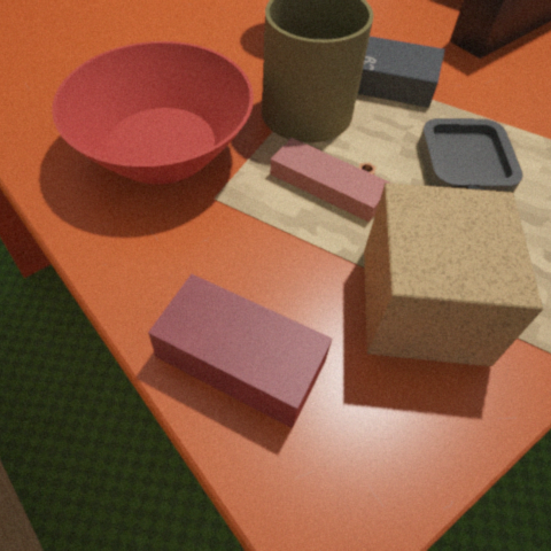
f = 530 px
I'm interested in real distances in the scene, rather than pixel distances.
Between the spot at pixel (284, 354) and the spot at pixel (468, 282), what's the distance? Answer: 10 cm
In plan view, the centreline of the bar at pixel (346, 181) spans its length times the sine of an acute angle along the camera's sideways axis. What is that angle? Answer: 61 deg
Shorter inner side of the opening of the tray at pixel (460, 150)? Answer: 5 cm
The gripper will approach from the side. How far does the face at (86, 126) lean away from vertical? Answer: 35 deg
